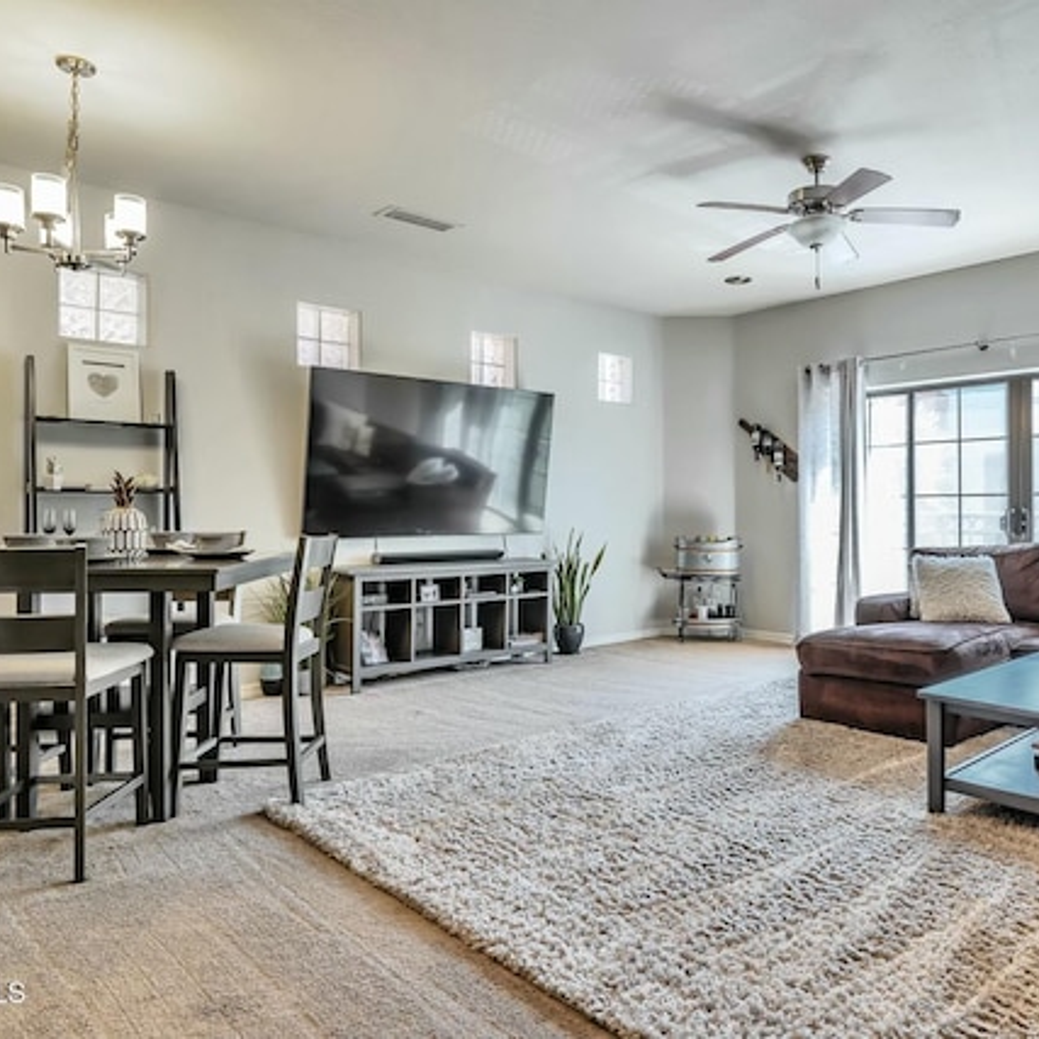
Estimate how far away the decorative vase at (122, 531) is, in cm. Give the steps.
Opposite edges: (128, 505), (128, 558)
Physical size ~ 19.0 cm
Apparent size = 558 - 505 = 53 px
Focal length ~ 830 px
Depth = focal length * physical size / apparent size = 830 * 19.0 / 53 = 297.5 cm
